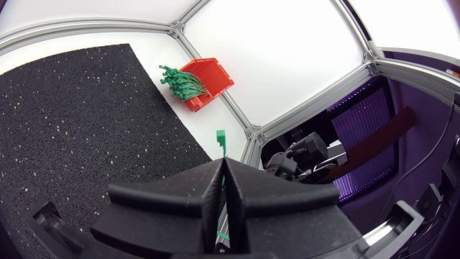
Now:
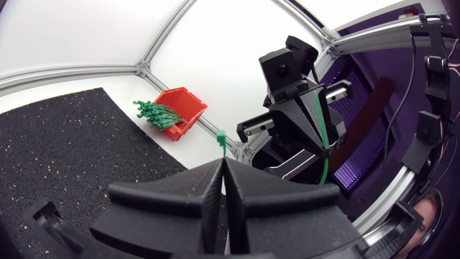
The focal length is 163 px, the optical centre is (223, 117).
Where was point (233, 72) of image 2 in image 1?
[268, 55]
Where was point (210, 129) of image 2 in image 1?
[231, 106]
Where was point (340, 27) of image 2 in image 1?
[387, 48]
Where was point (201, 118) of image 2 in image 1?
[225, 93]
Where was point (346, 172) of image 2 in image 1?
[345, 184]
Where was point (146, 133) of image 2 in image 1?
[166, 99]
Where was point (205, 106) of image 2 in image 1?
[231, 83]
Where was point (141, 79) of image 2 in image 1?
[172, 39]
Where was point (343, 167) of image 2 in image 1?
[344, 178]
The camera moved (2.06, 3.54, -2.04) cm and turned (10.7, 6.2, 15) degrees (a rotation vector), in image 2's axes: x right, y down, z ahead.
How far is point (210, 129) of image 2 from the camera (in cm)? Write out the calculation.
Match in image 1: (231, 106)
Lens distortion: small
Without the rotation = (231, 106) rotated by (-10.7, -6.2, -15) degrees = (214, 137)
Shift in y = 137 - 129 = 8 px, too small to triangulate
Depth by eye ≈ 82.6 cm
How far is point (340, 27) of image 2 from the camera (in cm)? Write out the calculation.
Match in image 1: (387, 48)
Lens distortion: too large to triangulate
Depth by eye ≈ 49.7 cm
